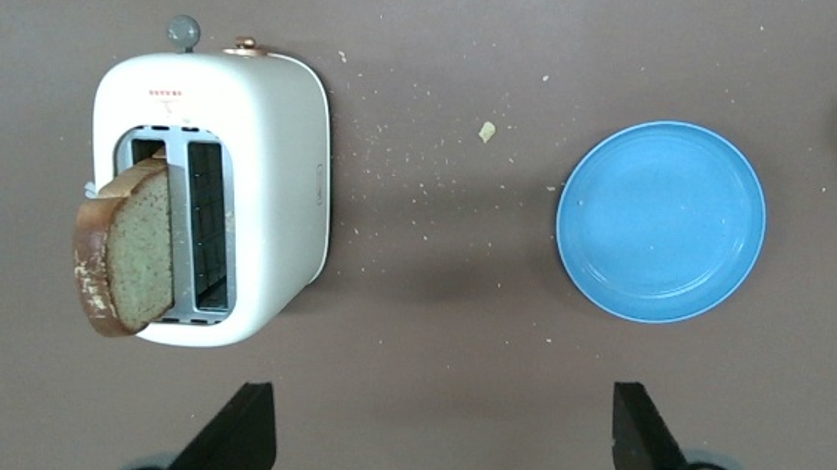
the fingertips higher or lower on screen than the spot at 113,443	higher
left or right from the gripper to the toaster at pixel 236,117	left
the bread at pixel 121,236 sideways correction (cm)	22.1 to the left
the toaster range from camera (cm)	40.8
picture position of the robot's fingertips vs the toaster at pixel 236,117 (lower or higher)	lower
